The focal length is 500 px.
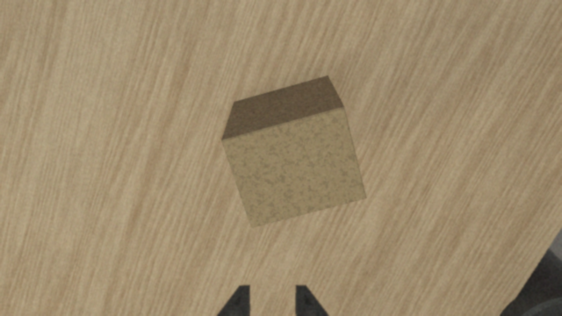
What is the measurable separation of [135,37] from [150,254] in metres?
0.156

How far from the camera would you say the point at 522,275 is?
0.375m

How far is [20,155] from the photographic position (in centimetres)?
33.7

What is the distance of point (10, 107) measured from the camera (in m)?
0.325

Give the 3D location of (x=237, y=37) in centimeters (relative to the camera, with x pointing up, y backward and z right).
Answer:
(7.6, -31.1, -2.7)

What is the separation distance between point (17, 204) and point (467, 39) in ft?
1.066

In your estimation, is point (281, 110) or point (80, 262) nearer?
point (281, 110)

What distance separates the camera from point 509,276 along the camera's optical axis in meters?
0.375

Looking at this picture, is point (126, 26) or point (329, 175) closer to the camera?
point (329, 175)

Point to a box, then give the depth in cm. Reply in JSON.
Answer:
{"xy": [292, 152], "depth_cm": 25.1}

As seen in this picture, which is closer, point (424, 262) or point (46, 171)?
point (46, 171)

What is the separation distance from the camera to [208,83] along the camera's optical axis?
321mm

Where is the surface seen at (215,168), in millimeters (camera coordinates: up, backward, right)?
(-8, -342, -45)

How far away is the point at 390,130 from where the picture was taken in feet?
1.095

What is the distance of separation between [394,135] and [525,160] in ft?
0.308

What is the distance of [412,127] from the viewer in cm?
33.3

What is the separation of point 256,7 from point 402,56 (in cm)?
9.7

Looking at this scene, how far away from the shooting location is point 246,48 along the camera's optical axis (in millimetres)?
314
